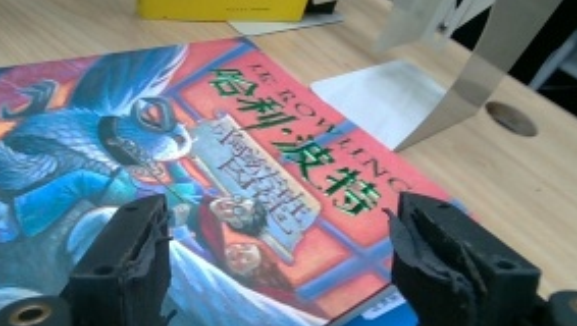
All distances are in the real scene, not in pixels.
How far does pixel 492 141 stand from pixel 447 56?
0.450 feet

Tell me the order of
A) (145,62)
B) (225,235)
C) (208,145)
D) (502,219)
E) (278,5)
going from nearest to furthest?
(225,235) < (208,145) < (145,62) < (502,219) < (278,5)

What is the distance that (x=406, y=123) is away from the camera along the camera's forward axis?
34.9 centimetres

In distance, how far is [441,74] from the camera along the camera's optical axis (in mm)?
438

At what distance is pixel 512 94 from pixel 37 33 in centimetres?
42.0

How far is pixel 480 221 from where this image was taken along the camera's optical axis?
11.55 inches

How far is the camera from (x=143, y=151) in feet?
0.57

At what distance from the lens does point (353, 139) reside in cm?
21.6

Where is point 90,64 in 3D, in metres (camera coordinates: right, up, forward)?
(-0.095, 0.047, 0.207)

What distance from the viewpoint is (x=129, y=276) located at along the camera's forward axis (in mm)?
69

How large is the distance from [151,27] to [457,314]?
1.063 feet

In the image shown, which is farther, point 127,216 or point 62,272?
point 62,272

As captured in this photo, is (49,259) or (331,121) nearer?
(49,259)

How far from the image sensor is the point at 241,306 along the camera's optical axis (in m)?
0.13

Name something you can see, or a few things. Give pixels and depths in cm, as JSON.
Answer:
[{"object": "flat illustrated blue-covered book", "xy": [70, 184], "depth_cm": 15.2}]

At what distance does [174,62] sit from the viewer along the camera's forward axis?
22.9 centimetres

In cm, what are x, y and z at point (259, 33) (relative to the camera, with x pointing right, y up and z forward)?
(-2.5, 11.0, 38.5)

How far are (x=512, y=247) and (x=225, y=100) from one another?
200mm
